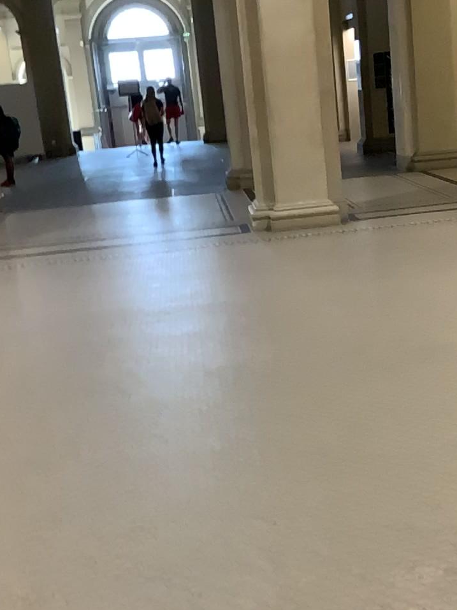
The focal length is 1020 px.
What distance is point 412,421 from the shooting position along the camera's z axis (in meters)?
4.44

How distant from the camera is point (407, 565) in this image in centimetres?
318

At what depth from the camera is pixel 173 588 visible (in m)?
3.21

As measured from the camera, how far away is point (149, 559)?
3424mm

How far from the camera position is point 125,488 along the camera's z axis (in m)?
4.05

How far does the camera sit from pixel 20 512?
393 cm

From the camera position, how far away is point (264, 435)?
4471 millimetres
